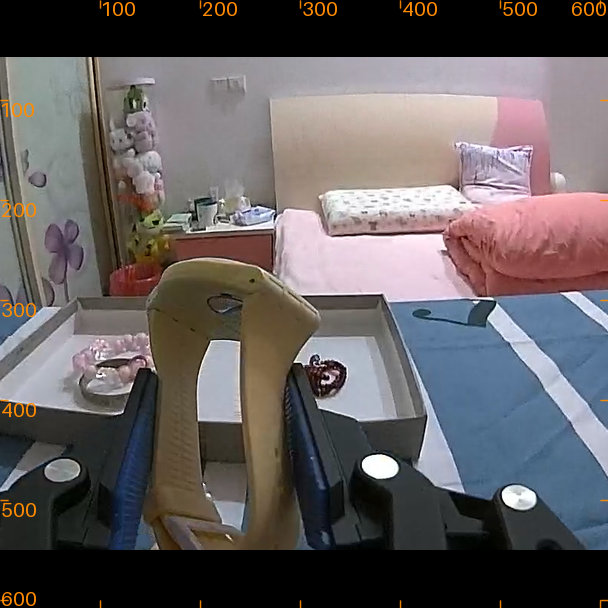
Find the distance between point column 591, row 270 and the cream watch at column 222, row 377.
The straight-line distance between point column 591, row 270 and the cream watch at column 222, row 377 is 1.17 m.
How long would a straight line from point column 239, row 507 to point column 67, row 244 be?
The direct distance between point column 239, row 507 and point column 67, row 244 works out to 1.91 m.
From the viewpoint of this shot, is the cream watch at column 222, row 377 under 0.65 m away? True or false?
True
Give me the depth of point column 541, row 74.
The distance from the camera to point column 541, row 74 comes out to 2.12 m.
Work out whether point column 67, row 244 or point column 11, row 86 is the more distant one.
Of point column 67, row 244 and point column 11, row 86, the one farther from the camera is point column 67, row 244.
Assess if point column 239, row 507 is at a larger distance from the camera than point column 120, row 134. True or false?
False
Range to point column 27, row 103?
Point column 27, row 103 lies at roughly 1.45 m from the camera.
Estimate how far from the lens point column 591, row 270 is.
Point column 591, row 270 is at a depth of 1.15 m.
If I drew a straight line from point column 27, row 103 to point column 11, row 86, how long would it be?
The estimated distance from point column 11, row 86 to point column 27, row 103 is 0.17 m.
